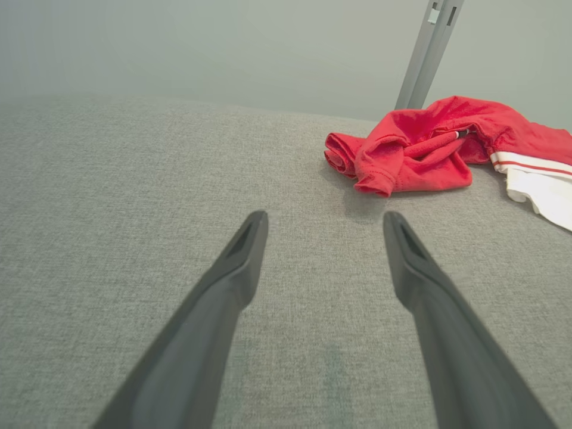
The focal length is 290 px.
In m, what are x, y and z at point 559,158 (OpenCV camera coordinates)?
(0.293, -0.059, 0.275)

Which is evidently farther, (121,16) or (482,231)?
(121,16)

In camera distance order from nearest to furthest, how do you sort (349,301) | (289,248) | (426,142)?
(349,301) < (289,248) < (426,142)

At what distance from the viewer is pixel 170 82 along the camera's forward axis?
2.104ft

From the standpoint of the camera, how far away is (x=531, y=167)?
271mm

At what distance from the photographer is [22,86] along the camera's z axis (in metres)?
0.650

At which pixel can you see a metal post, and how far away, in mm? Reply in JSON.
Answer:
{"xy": [429, 54], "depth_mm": 593}

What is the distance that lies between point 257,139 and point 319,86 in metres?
0.410

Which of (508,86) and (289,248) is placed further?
(508,86)

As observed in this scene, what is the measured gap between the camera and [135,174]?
24.3 centimetres

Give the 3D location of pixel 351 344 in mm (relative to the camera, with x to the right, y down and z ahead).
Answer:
(35, 70, 156)

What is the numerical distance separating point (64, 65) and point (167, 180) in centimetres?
59.9

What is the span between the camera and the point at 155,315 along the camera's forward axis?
0.162 meters

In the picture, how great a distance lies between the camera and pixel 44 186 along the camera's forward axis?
228 millimetres

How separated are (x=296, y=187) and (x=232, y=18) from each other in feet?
1.600

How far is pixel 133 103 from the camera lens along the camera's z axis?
0.347 meters

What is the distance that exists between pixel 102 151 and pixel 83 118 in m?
0.082

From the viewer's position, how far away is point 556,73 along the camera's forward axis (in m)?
0.602
